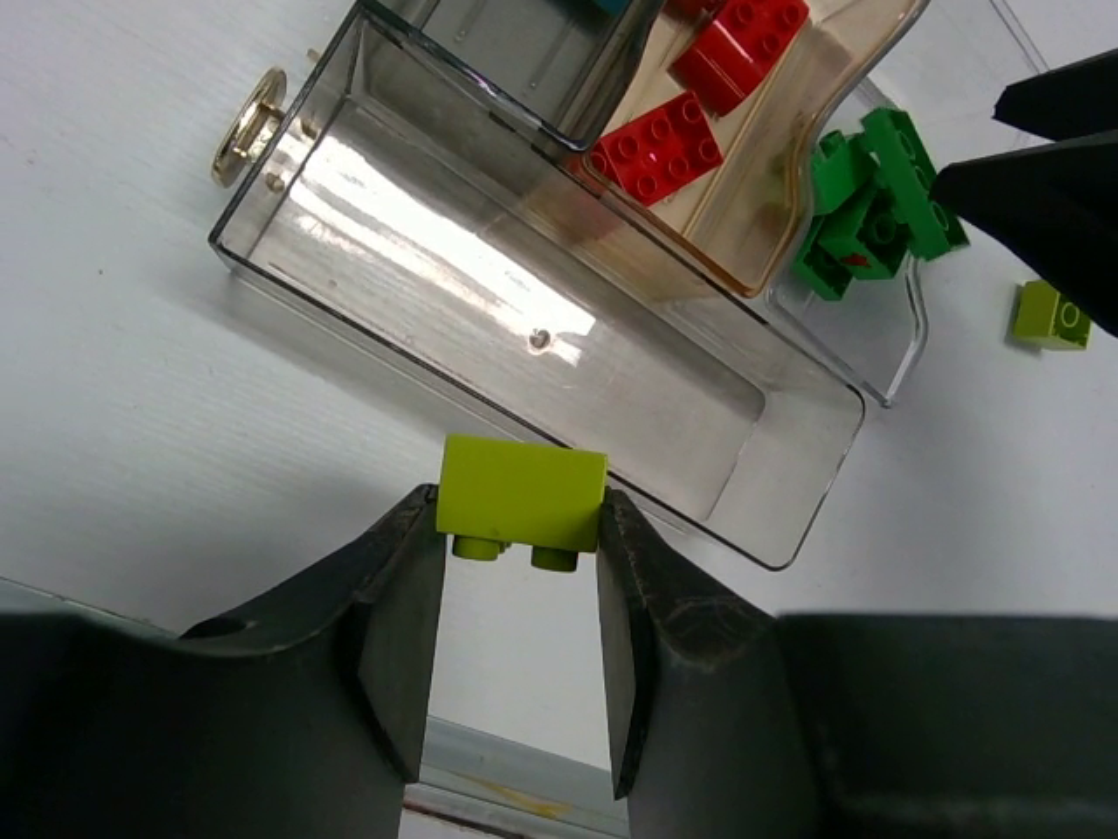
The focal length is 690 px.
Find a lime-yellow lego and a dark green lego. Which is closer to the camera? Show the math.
Lime-yellow lego: pixel (507, 493), depth ≈ 13.1 cm
Dark green lego: pixel (891, 135), depth ≈ 26.8 cm
Compare the depths: 13.1 < 26.8
Answer: lime-yellow lego
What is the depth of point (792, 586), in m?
0.34
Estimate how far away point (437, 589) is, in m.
0.14
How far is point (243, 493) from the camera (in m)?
0.25
